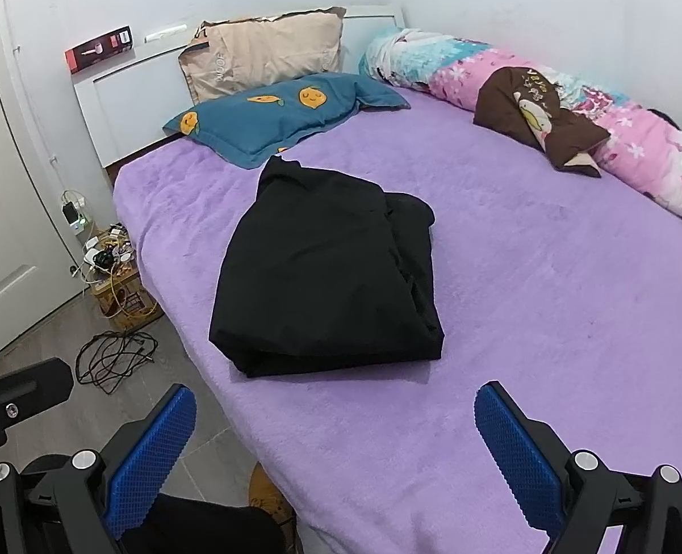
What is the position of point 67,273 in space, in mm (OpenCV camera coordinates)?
(-1120, -28, 1127)

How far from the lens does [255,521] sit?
47.4 centimetres

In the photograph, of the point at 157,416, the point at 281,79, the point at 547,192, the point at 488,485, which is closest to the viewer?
the point at 157,416

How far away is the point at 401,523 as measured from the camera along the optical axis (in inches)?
10.07

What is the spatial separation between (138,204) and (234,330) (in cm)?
61.6

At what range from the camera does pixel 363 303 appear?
1.102ft

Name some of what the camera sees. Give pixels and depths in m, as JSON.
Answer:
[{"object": "black garment", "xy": [330, 275], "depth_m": 0.372}, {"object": "purple bed", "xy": [569, 309], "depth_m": 0.409}]

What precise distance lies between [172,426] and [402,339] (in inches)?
10.49

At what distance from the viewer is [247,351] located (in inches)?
15.32

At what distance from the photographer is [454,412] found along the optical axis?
1.085 feet

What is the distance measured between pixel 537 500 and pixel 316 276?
13.00 inches

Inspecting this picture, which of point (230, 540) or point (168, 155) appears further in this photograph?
point (168, 155)

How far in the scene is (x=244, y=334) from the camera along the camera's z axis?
1.166 ft

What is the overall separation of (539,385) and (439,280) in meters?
0.203

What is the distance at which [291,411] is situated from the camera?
0.360m

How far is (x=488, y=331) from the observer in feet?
1.318

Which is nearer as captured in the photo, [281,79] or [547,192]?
[547,192]

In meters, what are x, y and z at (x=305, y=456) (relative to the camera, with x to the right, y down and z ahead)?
(-0.035, 0.181, 0.324)
